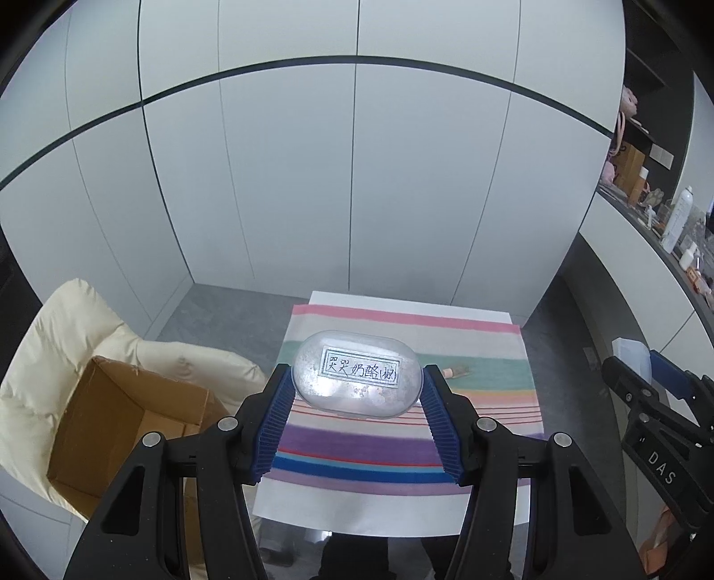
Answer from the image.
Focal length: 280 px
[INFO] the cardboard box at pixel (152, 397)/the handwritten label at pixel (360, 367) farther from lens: cardboard box
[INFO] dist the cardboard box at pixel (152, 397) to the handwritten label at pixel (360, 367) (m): 0.50
